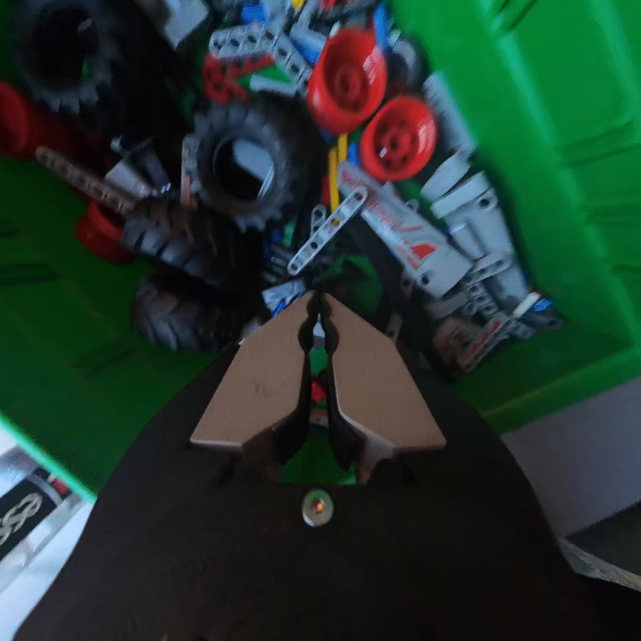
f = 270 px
Is the point at column 563, row 449 nearer to the camera than the point at column 322, row 141, or the other way round? Tell me briefly. The point at column 322, row 141 is the nearer one.
Can you tell how much farther the camera is from the point at column 56, row 225 than from the point at column 247, row 416 in inches? Tell me briefly. It's 2.6 inches farther away.
How much distance separates the camera from the point at column 37, row 408 in inches? Tell me briefly. The point at column 37, row 408 sits about 3.8 inches away.
How far is the point at column 12, row 154 from the point at column 487, row 166 in inches? Tell me briefly. ~8.9 inches
Not the pixel distance, the real one: how far is the point at column 322, row 141 from the point at column 247, row 416 in inches? Tell me briefly. It's about 5.4 inches.
Say the depth of the point at column 12, row 154. Answer in inches. Tell me briefly. Estimated at 5.1 inches.
Is the point at column 487, row 166 less than 2.7 inches out from the lens? Return a boolean. false
Estimate the true distance between the point at column 56, row 225 and the point at column 563, row 449. Answer in inches. Tell me briefly. Roughly 13.5 inches in a straight line.
